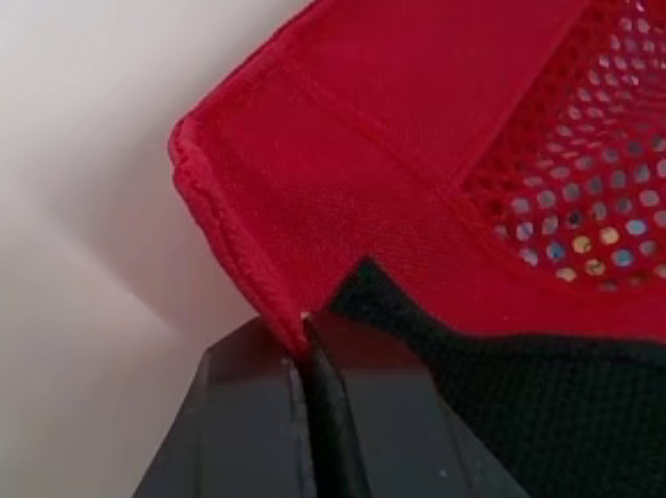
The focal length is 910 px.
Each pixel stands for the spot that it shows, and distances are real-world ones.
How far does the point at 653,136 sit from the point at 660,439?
5.2 cm

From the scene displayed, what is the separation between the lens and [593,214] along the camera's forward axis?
0.428ft

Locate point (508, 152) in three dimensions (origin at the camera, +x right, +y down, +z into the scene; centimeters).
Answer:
(2.4, -1.3, 12.9)

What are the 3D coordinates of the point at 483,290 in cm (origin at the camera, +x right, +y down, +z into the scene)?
(1.8, 0.5, 11.7)

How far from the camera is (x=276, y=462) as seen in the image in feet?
0.222

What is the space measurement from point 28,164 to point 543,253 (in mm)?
68

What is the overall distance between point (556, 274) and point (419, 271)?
0.070ft

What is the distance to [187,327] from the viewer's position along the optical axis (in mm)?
113

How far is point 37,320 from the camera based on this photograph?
4.13 inches

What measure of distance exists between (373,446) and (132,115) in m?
0.067

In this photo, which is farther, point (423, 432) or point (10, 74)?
point (10, 74)

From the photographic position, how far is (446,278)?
11.5cm

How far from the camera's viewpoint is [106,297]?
0.110 metres

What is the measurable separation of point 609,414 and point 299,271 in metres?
0.038

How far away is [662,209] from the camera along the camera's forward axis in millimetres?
134

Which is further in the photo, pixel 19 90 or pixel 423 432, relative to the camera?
pixel 19 90

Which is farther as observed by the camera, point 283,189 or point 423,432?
point 283,189

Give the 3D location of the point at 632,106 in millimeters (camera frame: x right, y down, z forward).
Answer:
(44, -21, 142)

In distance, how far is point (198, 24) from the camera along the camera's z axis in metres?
0.130

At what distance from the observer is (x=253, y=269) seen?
0.093m

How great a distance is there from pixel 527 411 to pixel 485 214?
0.029 metres
